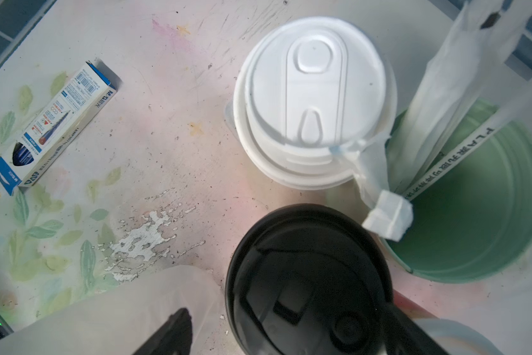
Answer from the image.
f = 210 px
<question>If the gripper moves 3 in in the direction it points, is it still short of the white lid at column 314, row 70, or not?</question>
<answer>No</answer>
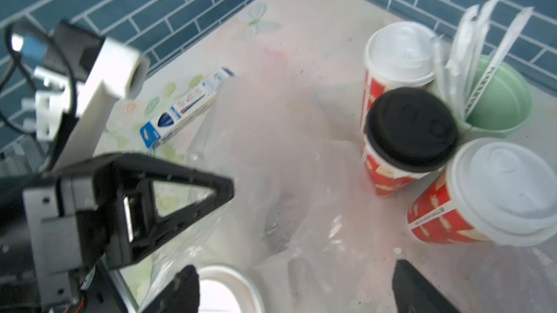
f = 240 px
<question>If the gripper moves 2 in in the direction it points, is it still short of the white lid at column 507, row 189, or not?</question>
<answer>Yes</answer>
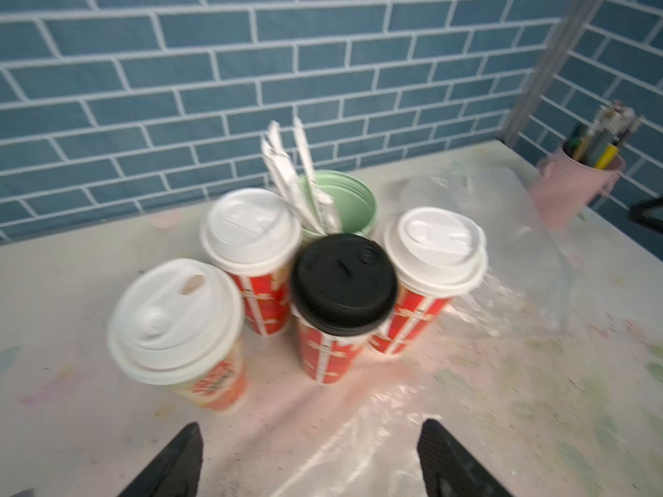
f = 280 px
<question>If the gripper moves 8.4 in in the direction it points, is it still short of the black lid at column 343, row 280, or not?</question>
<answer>No</answer>
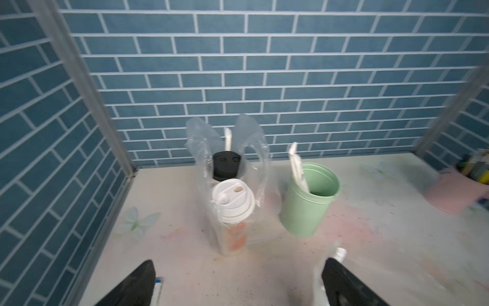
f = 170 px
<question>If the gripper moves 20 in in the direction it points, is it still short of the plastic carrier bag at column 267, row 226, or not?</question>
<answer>No</answer>
